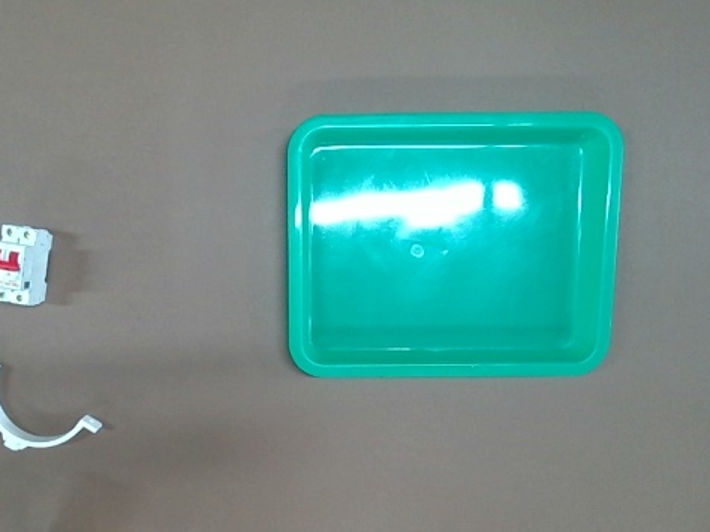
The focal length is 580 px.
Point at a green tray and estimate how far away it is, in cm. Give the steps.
Pixel: (454, 234)
Opposite edges: (289, 246), (616, 243)
Span in pixels = √((616 - 289)² + (246 - 243)²) = 327 px
Real span ≈ 32.8 cm
Depth = focal length · real span / span in pixels = 580 · 32.8 / 327 = 58.2 cm
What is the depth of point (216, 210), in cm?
61.4
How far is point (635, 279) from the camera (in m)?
0.611
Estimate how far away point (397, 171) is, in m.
0.602
